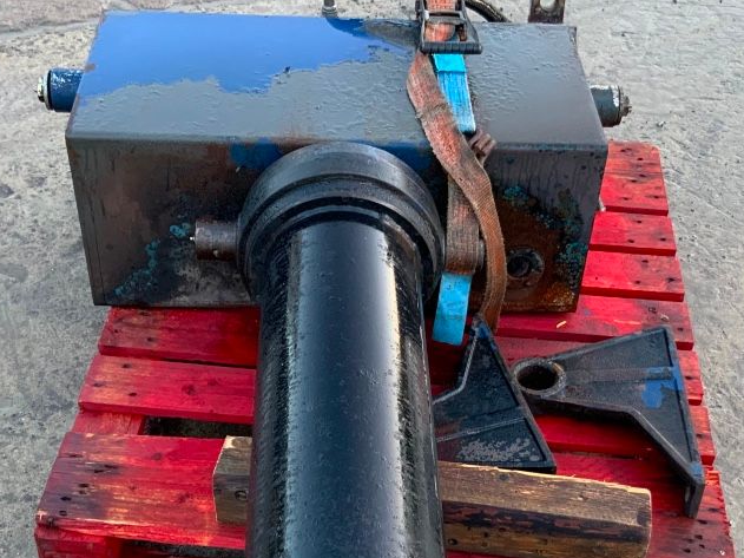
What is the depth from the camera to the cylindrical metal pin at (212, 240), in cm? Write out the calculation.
Opposite edges: (191, 240), (238, 240)
Physical size parallel to the image plane ≈ 7.3 cm
Apparent size = 238 − 191 = 47 px
Focal length ≈ 1180 px
Depth = focal length × physical size / apparent size = 1180 × 7.3 / 47 = 183.3 cm
